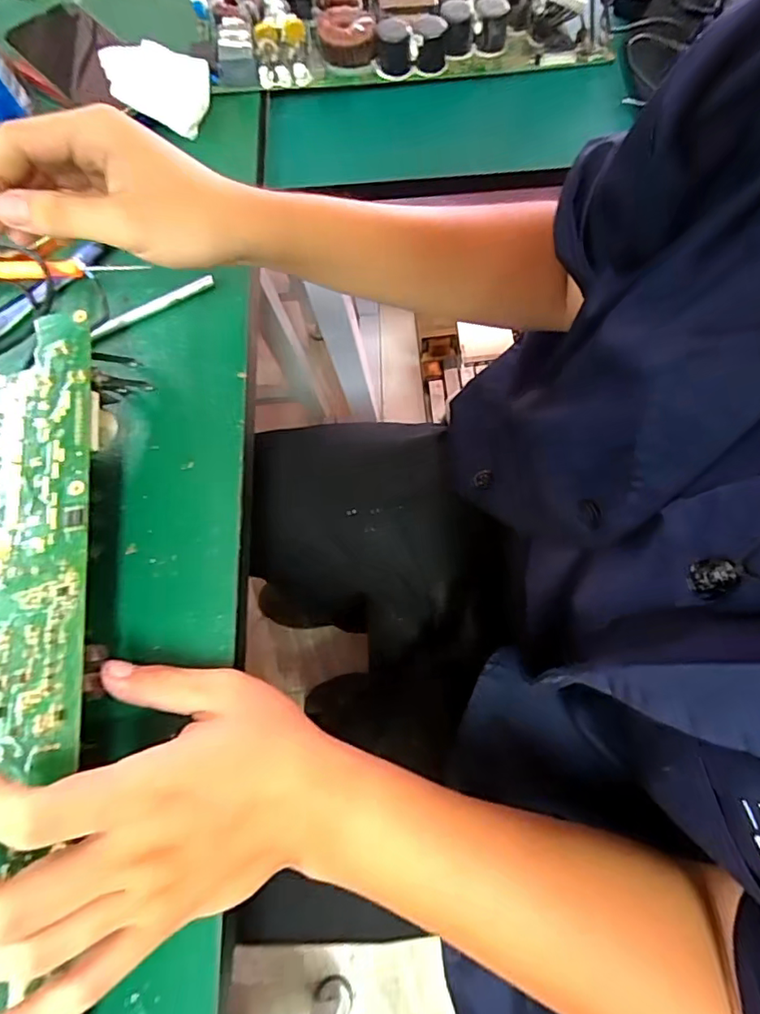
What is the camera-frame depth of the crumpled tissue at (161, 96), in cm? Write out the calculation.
Edge pixels: (98, 54), (210, 106)
Real size parallel to the image plane ≈ 9.9 cm
Size in pixels = √((210 − 98)² + (106 − 54)²) = 123 px
Focal length ≈ 540 px
Depth = focal length × real size / size in pixels = 540 × 9.9 / 123 = 43.5 cm
